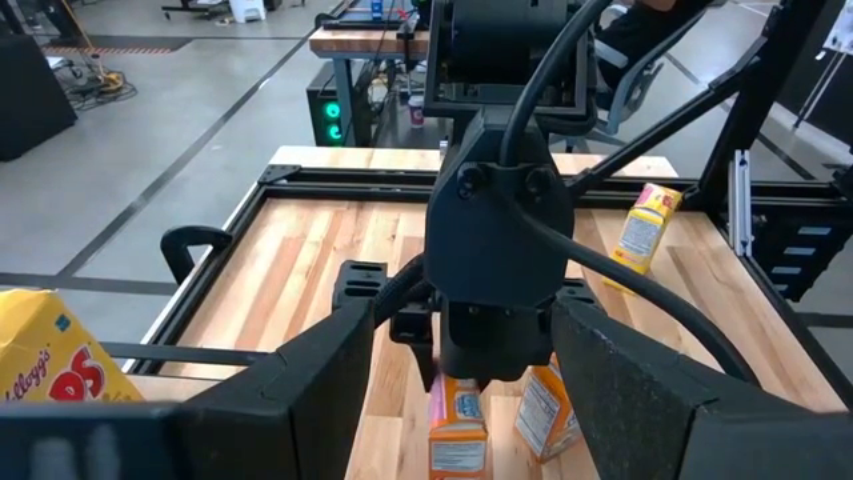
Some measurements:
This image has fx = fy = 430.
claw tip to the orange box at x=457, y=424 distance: 205 millimetres
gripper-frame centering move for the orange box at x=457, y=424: 8 millimetres right and 156 millimetres down
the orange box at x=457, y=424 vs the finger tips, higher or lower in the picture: lower
